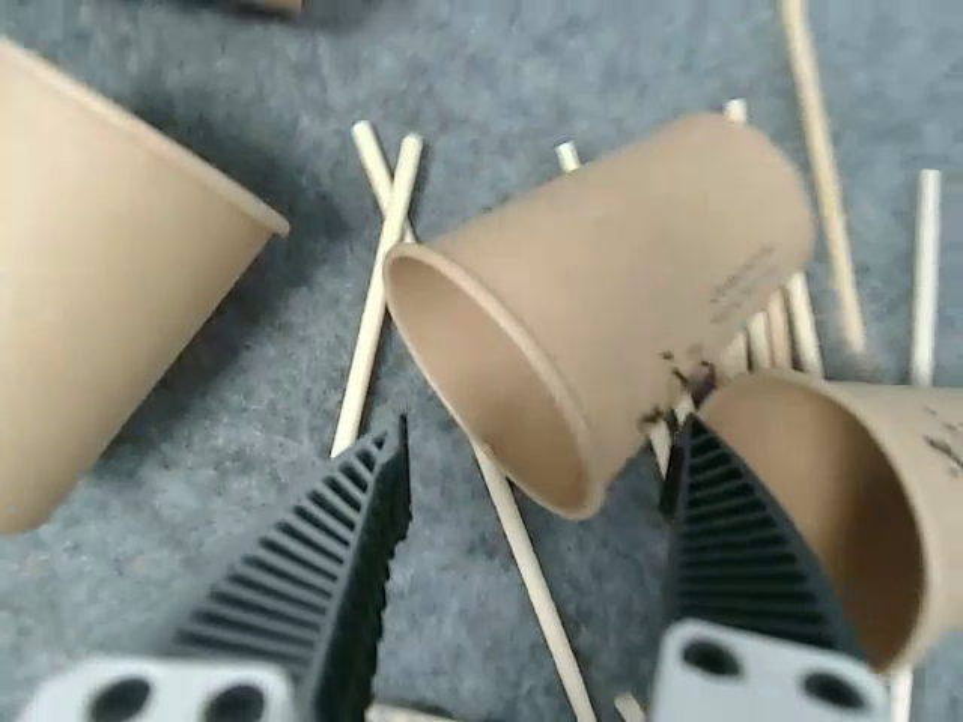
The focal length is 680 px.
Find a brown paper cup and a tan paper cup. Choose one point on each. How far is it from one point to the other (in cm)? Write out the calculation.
Brown paper cup: at (552, 319), depth ≈ 12.7 cm
Tan paper cup: at (128, 236), depth ≈ 12.3 cm
Difference in the image plane ≈ 7.8 cm
Depth difference = 12.7 - 12.3 = 0.4 cm
Total distance = sqrt(difference in the image plane^2 + depth difference^2) = sqrt(7.8^2 + 0.4^2) = 7.8 cm
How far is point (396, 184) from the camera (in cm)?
19.4
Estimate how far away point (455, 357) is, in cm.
18.4
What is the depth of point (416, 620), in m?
0.198
